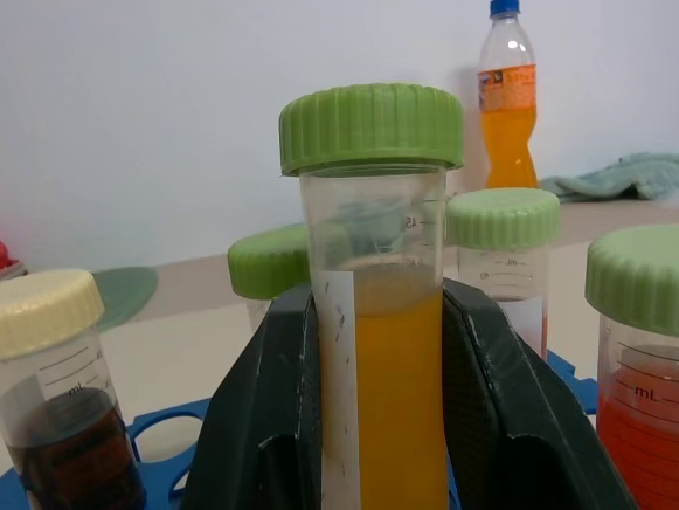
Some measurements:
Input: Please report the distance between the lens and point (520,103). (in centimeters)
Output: 50.6
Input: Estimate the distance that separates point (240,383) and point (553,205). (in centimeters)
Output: 11.3
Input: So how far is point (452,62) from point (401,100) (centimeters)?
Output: 55.3
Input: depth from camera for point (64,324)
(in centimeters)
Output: 11.7
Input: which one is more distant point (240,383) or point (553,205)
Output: point (553,205)
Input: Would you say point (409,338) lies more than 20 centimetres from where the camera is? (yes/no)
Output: no
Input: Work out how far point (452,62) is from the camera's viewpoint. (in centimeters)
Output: 56.6
